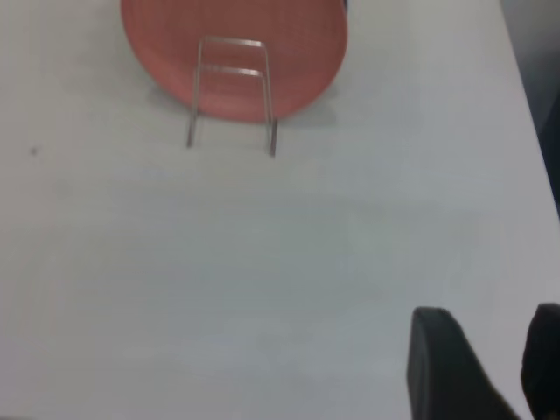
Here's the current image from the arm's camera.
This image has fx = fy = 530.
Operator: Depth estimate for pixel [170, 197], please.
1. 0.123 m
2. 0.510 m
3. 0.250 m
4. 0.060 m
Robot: 2.
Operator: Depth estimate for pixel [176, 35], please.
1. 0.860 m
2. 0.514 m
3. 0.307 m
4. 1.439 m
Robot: 2.
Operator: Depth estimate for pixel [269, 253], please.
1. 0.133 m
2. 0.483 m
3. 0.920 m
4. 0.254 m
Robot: 2.
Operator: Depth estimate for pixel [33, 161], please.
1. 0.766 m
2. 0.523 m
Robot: 2.
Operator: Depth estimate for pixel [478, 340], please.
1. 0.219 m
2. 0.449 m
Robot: 2.
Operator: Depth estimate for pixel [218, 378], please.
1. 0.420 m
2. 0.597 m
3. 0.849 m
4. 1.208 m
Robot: 1.
